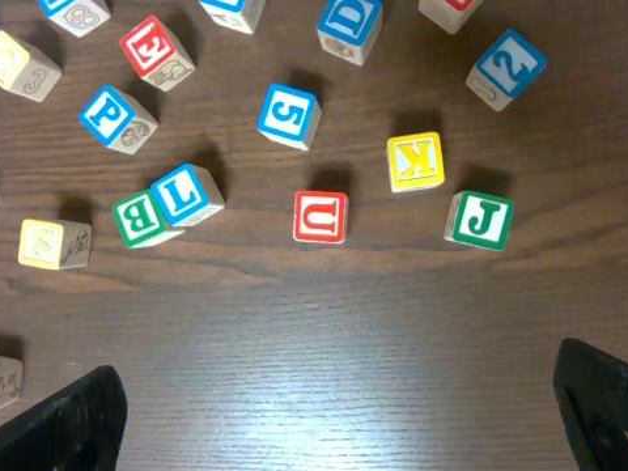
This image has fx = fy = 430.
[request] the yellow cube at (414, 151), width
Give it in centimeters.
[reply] roughly 3.1 cm
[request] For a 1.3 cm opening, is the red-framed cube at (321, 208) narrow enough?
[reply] no
